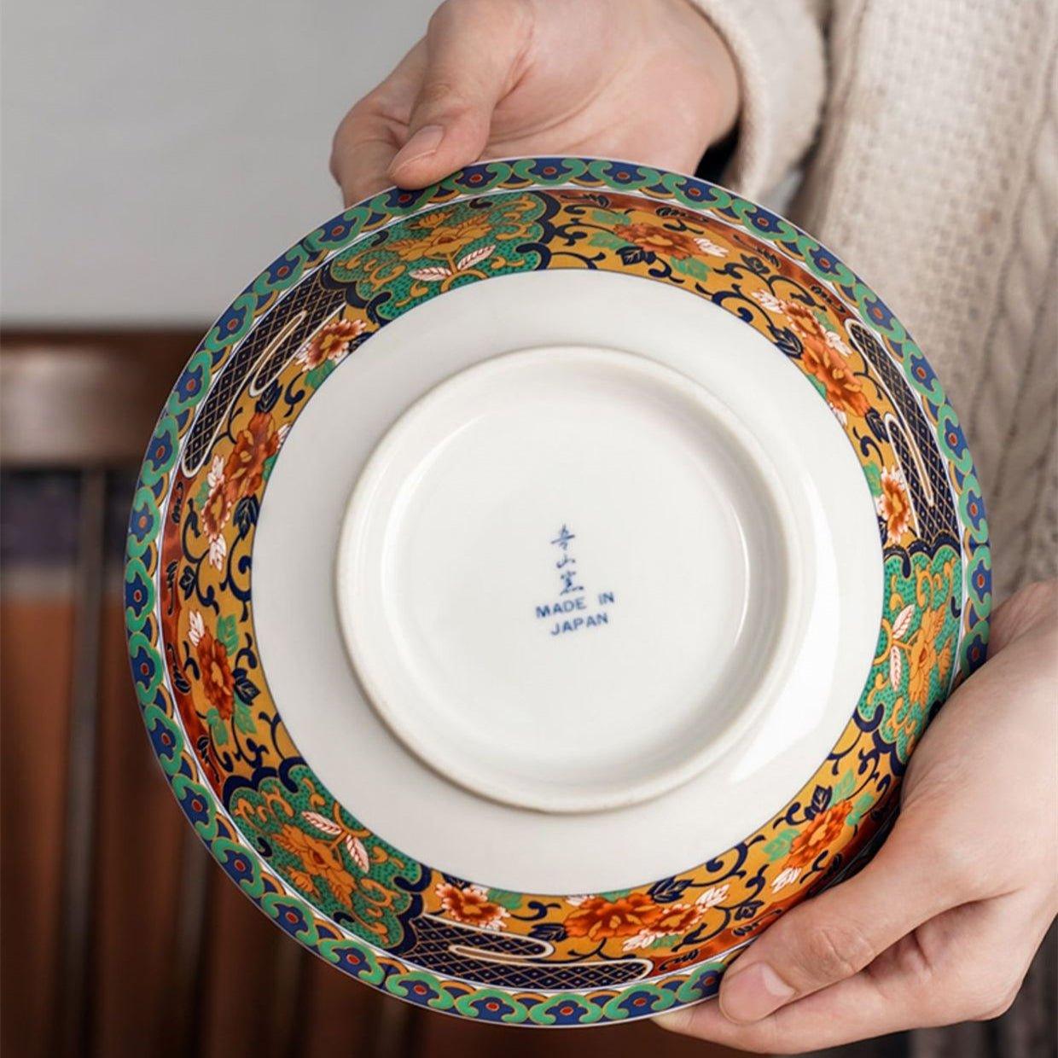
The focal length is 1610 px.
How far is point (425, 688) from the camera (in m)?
0.381
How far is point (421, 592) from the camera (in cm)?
38.5
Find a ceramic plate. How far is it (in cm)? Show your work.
Location: (551, 584)
Opposite edges: (285, 927), (811, 241)
Apparent size = √((811 - 285)² + (927 - 241)²) = 864 px
Physical size ≈ 20.8 cm
Depth = focal length · physical size / apparent size = 1610 · 20.8 / 864 = 38.8 cm
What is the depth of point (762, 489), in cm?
38.3
